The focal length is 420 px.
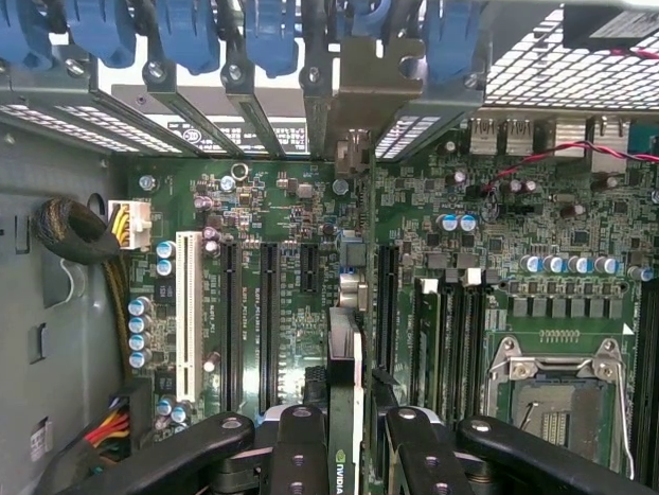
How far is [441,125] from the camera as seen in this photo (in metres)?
0.135

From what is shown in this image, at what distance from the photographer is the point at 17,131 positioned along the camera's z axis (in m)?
0.145

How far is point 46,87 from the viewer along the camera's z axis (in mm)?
107

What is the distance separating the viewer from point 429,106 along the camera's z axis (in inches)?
4.45

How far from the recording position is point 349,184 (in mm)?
218

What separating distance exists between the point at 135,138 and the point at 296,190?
0.263 feet

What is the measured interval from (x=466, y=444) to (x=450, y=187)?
0.492 feet

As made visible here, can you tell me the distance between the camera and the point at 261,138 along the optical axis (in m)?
0.171

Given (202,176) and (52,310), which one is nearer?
(52,310)

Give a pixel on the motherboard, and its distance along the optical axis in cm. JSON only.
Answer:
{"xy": [465, 204], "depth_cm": 21.9}

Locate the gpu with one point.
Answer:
(345, 346)

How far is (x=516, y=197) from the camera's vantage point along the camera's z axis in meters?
0.219

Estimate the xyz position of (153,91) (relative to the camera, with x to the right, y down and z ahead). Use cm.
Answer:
(-4.6, -4.1, 10.9)

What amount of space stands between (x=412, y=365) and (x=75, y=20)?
0.201 metres

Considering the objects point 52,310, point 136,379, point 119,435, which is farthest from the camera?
point 136,379

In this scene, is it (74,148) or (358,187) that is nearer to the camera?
(74,148)

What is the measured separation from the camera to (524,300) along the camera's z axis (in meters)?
0.222

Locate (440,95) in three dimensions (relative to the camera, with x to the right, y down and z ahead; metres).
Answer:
(0.029, -0.040, 0.109)

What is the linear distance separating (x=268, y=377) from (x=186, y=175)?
0.114 m
